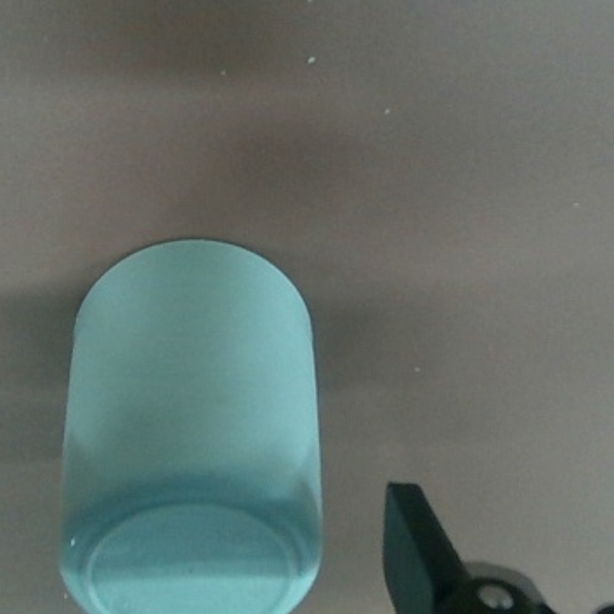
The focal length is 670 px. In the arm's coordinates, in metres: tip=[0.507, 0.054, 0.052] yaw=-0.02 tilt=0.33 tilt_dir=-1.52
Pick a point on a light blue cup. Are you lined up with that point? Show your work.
Light blue cup: at (193, 495)
Where the gripper would land: (194, 498)
Error right in the image ~ 0.001 m
Error up in the image ~ 0.026 m
Image right, in the arm's axes = (cos(yaw), sin(yaw)) = (cos(-0.02), sin(-0.02)) = (1.000, -0.020)
Image up, in the arm's axes = (-sin(yaw), cos(yaw)) = (0.020, 1.000)
Move = error right * image right + error up * image up = 0.001 * (1.000, -0.020) + 0.026 * (0.020, 1.000) = (0.002, 0.026) m
Target = tip + move = (0.507, 0.054) + (0.002, 0.026) = (0.509, 0.080) m
Length of the move = sqrt(0.002**2 + 0.026**2) = 0.026 m
Lined up (within 0.02 m)? 0.026 >= 0.02, so no
